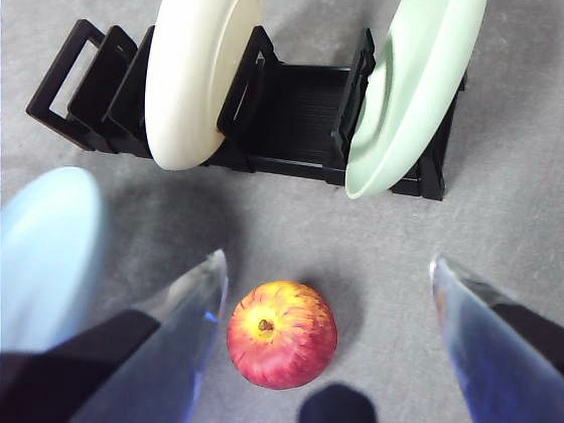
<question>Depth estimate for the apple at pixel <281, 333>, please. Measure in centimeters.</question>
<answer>About 29.4 cm from the camera.</answer>
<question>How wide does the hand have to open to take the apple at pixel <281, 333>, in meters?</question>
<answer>0.076 m or so.</answer>
